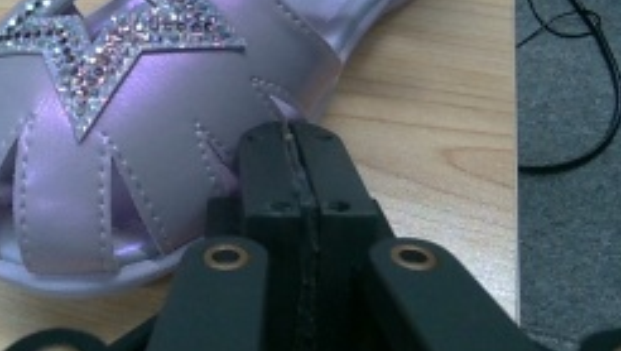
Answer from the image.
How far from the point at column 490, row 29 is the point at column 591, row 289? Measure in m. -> 0.744 metres
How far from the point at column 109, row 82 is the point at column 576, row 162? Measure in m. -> 0.922 metres
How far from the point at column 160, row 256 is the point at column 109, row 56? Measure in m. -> 0.033 metres
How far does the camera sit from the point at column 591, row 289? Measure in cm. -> 80.5 centimetres
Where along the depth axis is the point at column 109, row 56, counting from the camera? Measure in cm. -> 8.1 centimetres
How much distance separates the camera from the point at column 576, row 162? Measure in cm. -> 89.5 centimetres
